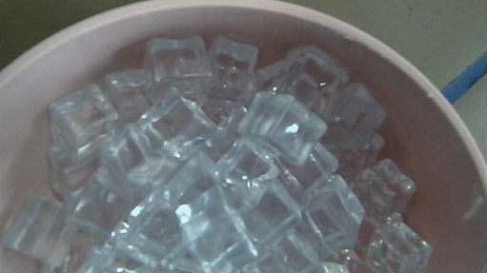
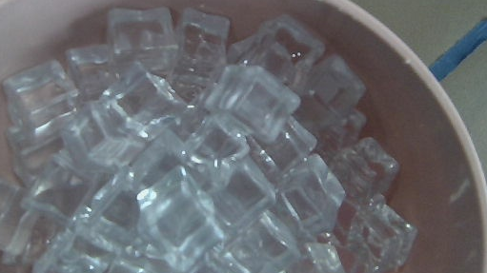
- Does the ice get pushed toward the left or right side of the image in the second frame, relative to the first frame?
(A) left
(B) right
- A
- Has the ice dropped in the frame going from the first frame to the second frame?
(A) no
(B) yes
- A
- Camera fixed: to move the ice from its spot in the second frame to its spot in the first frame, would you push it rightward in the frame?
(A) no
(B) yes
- B
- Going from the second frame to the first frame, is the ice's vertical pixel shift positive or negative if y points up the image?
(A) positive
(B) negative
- B
